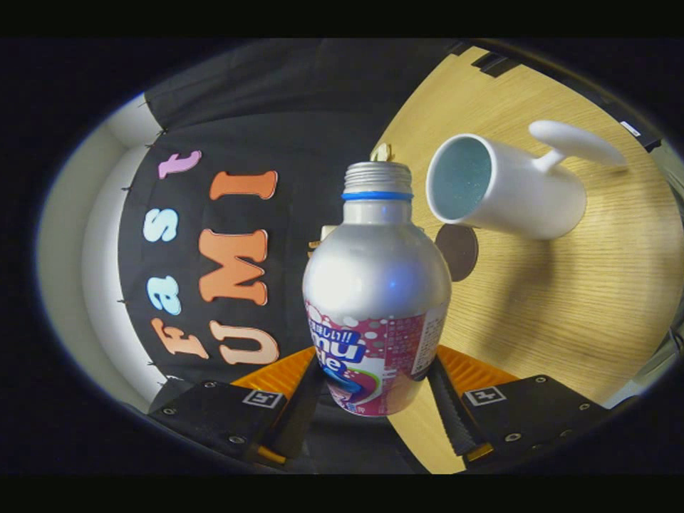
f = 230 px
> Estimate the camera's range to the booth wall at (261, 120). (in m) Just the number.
0.669
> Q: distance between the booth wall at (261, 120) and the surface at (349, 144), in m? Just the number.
0.344
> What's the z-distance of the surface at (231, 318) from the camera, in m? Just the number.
0.734
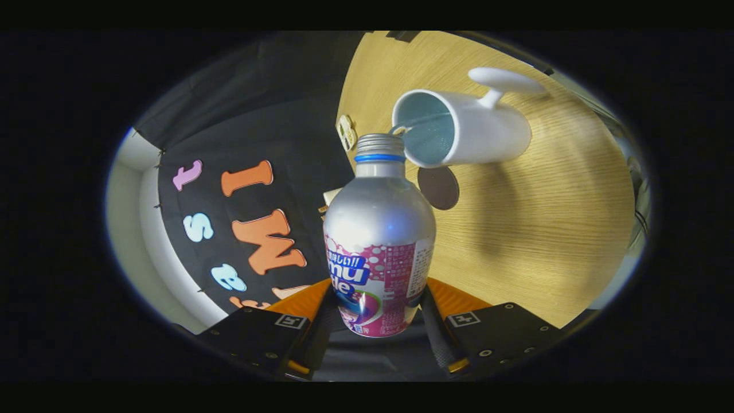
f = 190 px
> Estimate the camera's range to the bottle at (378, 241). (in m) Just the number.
0.085
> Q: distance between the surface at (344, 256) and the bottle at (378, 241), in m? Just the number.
0.022
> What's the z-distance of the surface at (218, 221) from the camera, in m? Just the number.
0.592
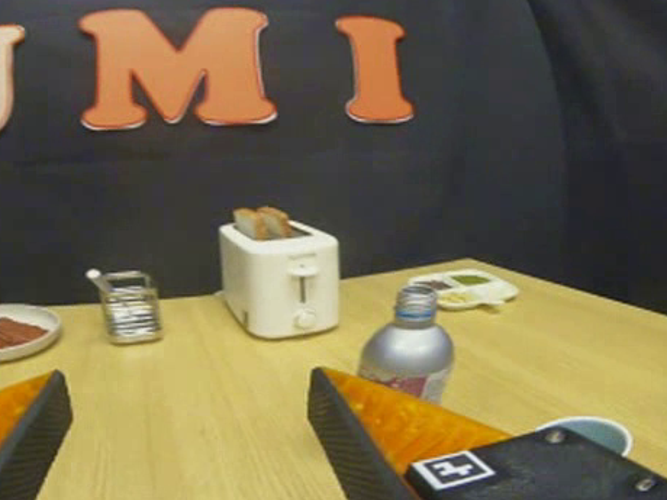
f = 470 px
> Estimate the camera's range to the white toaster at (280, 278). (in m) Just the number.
0.549
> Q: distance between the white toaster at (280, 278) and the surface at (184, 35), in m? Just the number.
0.511
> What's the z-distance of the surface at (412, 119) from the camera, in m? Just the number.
0.892
